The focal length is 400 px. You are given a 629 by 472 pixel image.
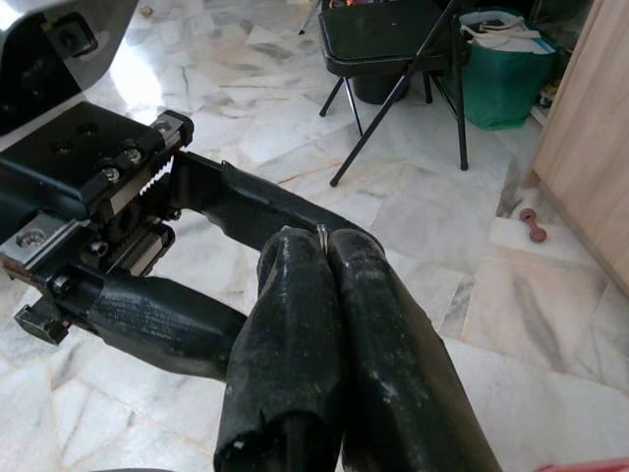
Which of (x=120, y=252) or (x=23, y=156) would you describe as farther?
(x=120, y=252)

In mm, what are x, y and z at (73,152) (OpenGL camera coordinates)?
(-74, 25, -121)

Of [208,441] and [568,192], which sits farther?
[568,192]

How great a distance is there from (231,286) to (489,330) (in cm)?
66.2

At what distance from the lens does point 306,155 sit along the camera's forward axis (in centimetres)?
139.0

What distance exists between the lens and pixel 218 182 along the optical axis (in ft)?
0.495

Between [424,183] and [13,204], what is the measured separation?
1.204 m

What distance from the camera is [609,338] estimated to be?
87.7 cm

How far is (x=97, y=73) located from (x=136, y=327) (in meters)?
0.093

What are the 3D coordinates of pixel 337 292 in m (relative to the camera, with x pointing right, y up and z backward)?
(0.004, -0.010, -0.070)

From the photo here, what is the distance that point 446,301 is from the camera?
3.198ft

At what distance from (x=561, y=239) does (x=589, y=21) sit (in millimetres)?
516

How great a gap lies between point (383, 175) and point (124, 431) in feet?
3.231

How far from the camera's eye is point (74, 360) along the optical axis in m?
0.993

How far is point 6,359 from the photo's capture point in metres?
1.017

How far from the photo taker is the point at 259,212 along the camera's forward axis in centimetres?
14.8

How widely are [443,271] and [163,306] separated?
0.996 m

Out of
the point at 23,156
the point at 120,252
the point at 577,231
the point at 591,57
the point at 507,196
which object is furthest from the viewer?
the point at 507,196

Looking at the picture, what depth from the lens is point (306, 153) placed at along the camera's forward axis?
4.574 ft

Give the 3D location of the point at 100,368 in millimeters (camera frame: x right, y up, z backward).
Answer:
(-528, -333, -972)

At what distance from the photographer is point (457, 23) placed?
38.31 inches

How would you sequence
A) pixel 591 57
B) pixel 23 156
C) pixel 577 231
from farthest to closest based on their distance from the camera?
pixel 577 231, pixel 591 57, pixel 23 156

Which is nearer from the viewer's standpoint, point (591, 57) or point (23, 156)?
point (23, 156)
